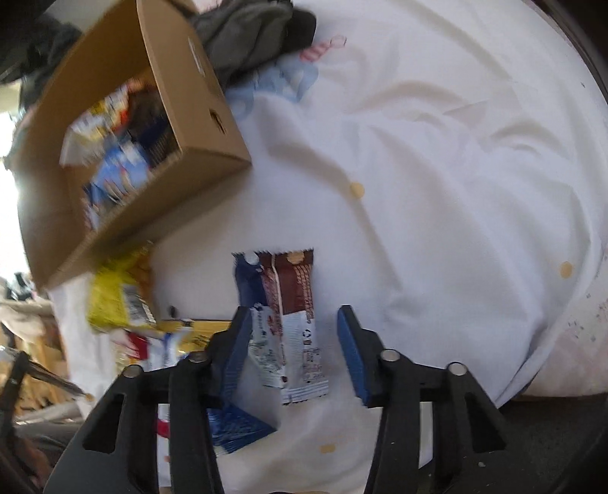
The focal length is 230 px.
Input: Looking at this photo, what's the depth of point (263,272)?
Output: Roughly 144 mm.
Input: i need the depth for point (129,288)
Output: Somewhere near 150 mm.
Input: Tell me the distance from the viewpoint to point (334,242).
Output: Depth: 139 mm.
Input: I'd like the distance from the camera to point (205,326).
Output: Close to 149 mm.
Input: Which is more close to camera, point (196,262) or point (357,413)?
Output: Closer: point (357,413)
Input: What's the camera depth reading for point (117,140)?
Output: Roughly 129 mm from the viewpoint.
